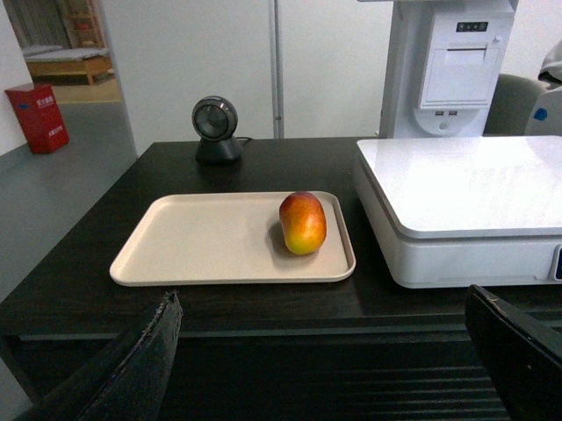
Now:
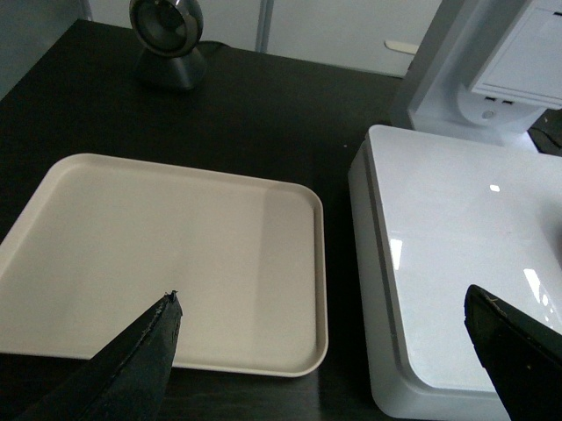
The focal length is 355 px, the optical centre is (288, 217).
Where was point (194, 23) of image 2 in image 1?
[232, 116]
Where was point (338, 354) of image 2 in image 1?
[366, 270]
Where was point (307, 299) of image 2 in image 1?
[337, 246]
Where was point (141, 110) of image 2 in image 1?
[203, 175]
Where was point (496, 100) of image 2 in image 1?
[444, 114]
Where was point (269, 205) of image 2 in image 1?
hidden
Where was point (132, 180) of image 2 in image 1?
[204, 206]
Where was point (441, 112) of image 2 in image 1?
[410, 133]
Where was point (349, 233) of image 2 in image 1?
[361, 212]
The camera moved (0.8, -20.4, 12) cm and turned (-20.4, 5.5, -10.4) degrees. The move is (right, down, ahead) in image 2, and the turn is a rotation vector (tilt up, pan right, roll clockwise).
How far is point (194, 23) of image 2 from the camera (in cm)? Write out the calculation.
Same point in image 1: (232, 116)
Lens distortion: small
Without the rotation = (232, 116) rotated by (20.4, -5.5, 10.4) degrees = (218, -62)
Shift in y = -62 - 23 = -85 px
Pixels from centre = -62 - 217 = -279 px
Depth = (focal length * move down - pixels from centre * move ahead) / shift = (355 * (-20.4) - (-279) * 12) / (-85) = (-7242 - (-3348)) / (-85) = -3894 / (-85) = 45.8 cm
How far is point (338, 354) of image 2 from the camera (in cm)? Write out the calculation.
Same point in image 1: (366, 270)
Lens distortion: small
Without the rotation = (366, 270) rotated by (20.4, -5.5, 10.4) degrees = (332, 153)
Shift in y = 153 - 354 = -201 px
Pixels from centre = 153 - 217 = -64 px
Depth = (focal length * move down - pixels from centre * move ahead) / shift = (355 * (-20.4) - (-64) * 12) / (-201) = (-7242 - (-768)) / (-201) = -6474 / (-201) = 32.2 cm
